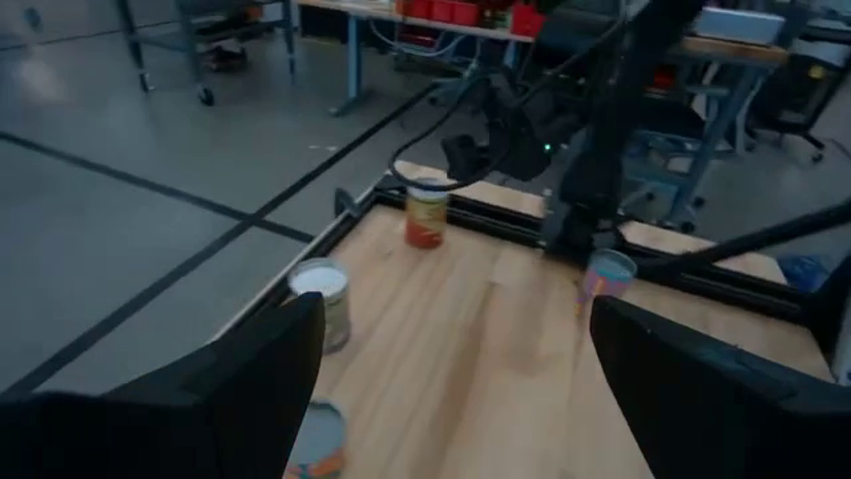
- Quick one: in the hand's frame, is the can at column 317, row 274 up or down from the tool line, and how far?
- 14.9 cm down.
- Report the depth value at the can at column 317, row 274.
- 50.0 cm.
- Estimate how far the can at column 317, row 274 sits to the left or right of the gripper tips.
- 14.0 cm left.
